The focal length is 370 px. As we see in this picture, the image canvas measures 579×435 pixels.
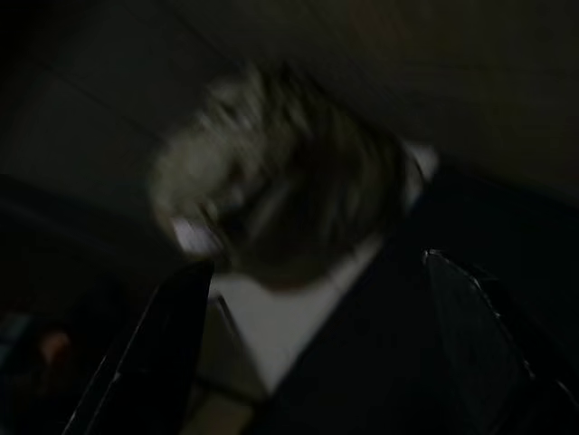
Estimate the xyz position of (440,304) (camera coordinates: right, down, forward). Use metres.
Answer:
(0.043, 0.026, 0.104)

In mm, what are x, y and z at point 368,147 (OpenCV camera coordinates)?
(193, -161, 897)

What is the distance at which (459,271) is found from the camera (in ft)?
0.304

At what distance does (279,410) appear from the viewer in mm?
842

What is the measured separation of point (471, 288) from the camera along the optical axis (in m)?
0.085

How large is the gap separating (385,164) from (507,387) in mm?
872

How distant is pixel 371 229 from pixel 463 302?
84.0cm

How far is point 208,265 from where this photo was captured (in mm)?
107

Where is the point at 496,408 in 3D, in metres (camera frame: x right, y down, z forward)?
(0.042, 0.040, 0.074)

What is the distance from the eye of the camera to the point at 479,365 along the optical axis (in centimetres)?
8.0

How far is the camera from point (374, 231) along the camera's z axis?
0.914 m

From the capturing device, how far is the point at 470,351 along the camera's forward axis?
0.277 ft

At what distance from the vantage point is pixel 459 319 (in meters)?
0.092

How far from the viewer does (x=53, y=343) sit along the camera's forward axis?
2.936 ft
